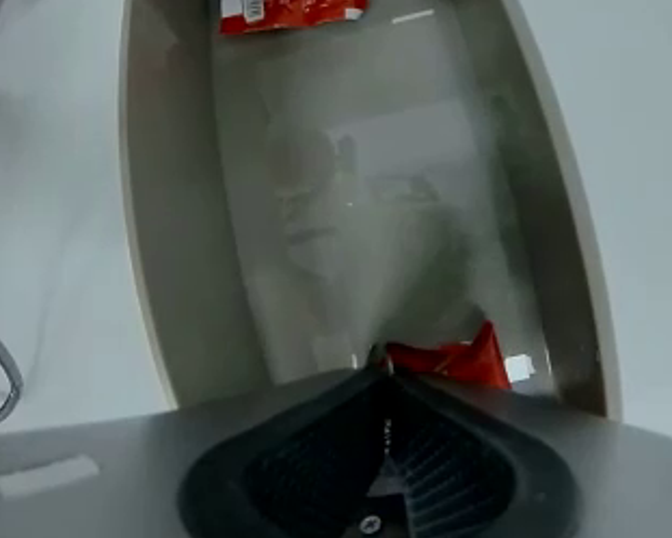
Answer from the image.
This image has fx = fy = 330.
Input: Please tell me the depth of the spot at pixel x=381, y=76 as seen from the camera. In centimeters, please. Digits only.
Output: 11.6
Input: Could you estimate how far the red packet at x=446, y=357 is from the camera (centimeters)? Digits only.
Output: 12.4
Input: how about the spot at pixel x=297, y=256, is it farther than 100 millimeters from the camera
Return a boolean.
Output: True
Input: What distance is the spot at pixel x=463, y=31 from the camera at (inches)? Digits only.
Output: 3.9
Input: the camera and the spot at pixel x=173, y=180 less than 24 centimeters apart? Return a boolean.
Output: True
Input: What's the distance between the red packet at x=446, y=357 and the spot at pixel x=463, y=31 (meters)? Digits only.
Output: 0.130
